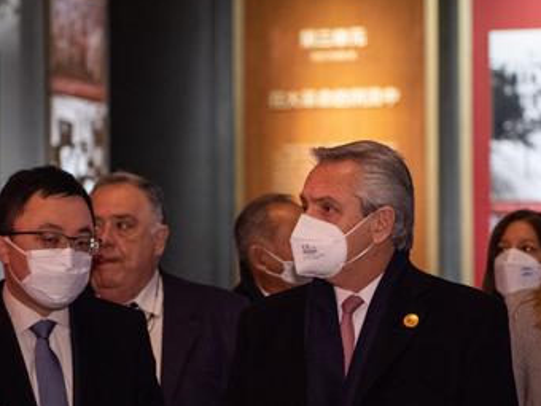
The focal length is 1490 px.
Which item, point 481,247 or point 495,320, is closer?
point 495,320

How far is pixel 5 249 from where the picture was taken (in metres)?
3.67

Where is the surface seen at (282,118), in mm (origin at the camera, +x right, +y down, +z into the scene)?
(70, -491, 8651)

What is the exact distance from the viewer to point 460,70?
842cm

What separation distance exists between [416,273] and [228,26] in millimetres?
5654

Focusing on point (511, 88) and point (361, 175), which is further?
point (511, 88)

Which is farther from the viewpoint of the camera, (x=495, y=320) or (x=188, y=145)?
(x=188, y=145)

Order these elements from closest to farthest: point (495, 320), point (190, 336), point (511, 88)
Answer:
point (495, 320) < point (190, 336) < point (511, 88)

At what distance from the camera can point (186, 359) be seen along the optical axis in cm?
472

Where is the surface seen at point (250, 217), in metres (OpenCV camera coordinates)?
(-0.08, 0.06, 5.99)

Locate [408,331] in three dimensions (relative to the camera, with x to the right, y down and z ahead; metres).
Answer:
(0.33, 0.31, 3.51)

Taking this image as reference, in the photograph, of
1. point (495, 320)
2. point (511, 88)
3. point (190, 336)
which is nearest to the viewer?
point (495, 320)

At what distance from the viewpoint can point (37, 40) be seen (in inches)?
301

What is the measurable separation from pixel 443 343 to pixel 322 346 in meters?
0.29

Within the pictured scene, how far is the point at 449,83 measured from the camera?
343 inches

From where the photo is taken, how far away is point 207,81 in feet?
29.9

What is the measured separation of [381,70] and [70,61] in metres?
1.75

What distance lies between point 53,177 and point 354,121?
489 cm

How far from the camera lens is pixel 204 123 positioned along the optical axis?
9.10 meters

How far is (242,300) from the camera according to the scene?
493 centimetres

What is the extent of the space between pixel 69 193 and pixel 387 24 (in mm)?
4948

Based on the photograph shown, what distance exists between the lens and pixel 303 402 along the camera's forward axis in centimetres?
352

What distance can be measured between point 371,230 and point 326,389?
427mm
